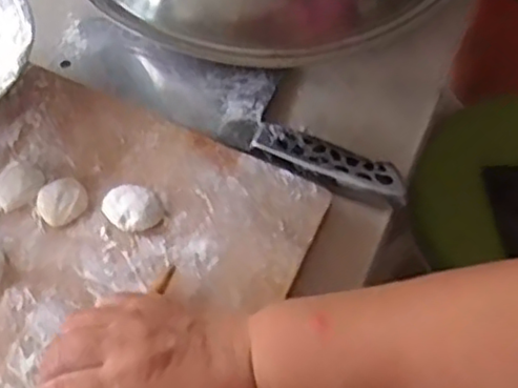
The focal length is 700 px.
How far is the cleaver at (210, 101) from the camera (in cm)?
53.2
